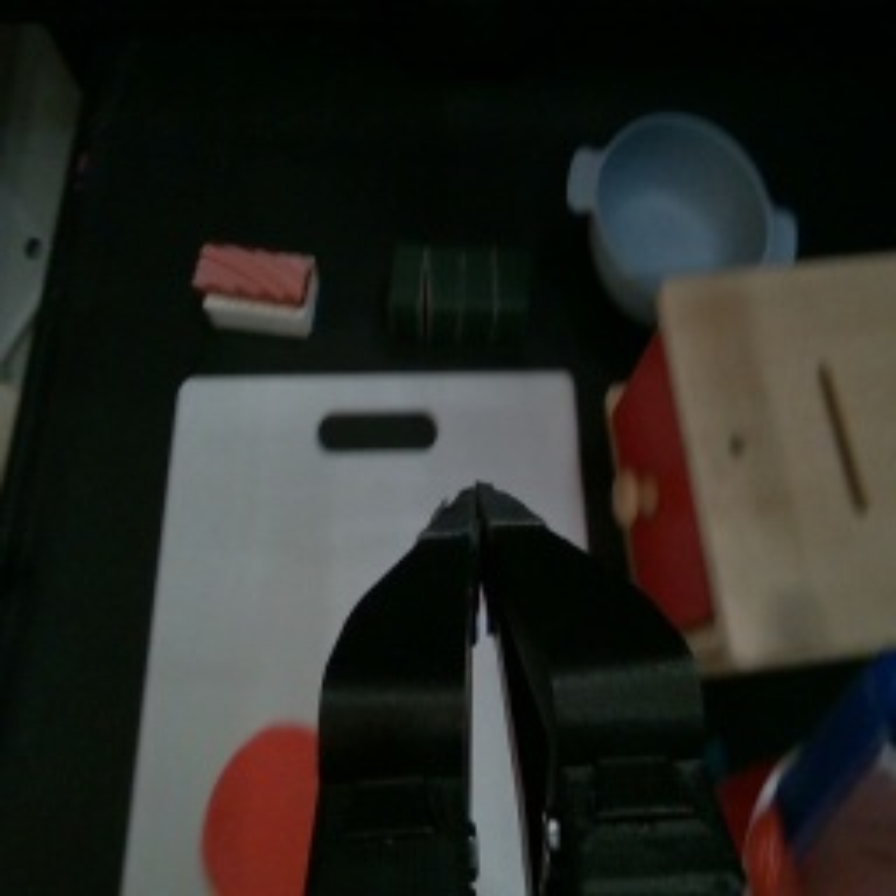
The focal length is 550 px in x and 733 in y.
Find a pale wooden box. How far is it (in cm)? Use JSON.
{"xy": [803, 414], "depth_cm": 26.2}
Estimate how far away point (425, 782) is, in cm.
7.0
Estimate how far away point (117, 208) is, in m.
0.418
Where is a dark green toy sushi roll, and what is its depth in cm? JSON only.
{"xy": [456, 281], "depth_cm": 36.5}
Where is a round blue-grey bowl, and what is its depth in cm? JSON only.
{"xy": [684, 201], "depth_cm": 40.8}
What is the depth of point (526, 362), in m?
0.379
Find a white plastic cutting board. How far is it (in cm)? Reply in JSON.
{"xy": [316, 596], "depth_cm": 33.6}
